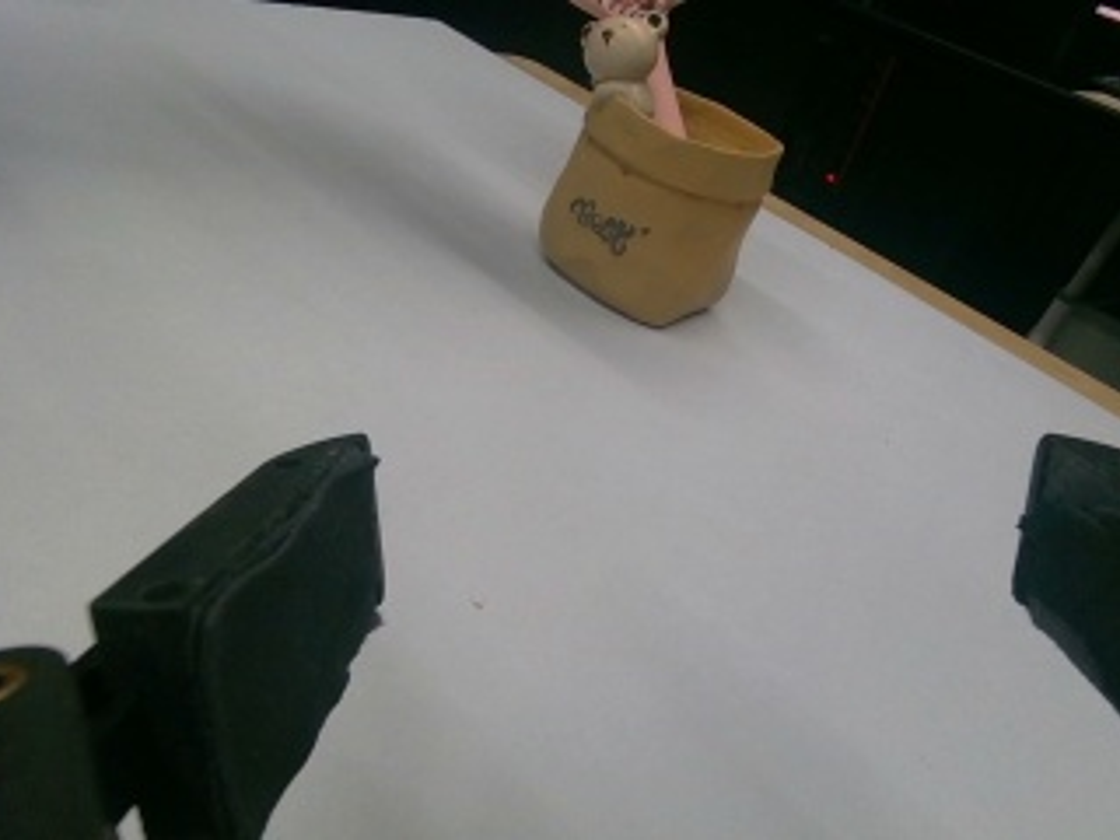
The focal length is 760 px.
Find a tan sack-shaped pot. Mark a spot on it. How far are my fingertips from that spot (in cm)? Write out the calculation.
Where the fingertips would meet: pixel (695, 464), depth ≈ 11.2 cm
Tan sack-shaped pot: pixel (656, 201), depth ≈ 28.5 cm
Forward = object depth - fingertip depth = 28.5 - 11.2 = 17.3 cm
Right of the fingertips ≈ -0.1 cm
Down from the fingertips ≈ -8.8 cm
Distance = √(forward² + right² + down²) = √(17.3² + (-0.1)² + (-8.8)²) = 19.4 cm
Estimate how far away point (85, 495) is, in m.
0.17
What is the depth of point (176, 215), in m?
0.28
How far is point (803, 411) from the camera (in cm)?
29.7
